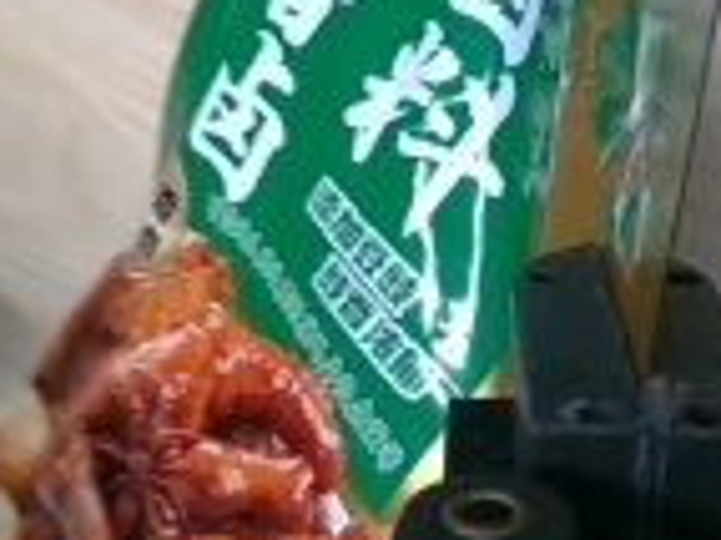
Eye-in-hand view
Question: Compared to the spot at <657, 492>, how much farther from the lens is the spot at <98, 128> (cm)? Answer in JSON.
Answer: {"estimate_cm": 19.8}

Question: Find the distance between the spot at <2, 502> and the camera. [cm] Answer in JSON.
Answer: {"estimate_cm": 24.8}

Question: Estimate the distance from the camera to the spot at <663, 522>. [cm] Answer in JSON.
Answer: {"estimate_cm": 7.7}

Question: The spot at <12, 229> is how far from the camera (cm)? Answer in JSON.
Answer: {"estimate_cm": 27.5}

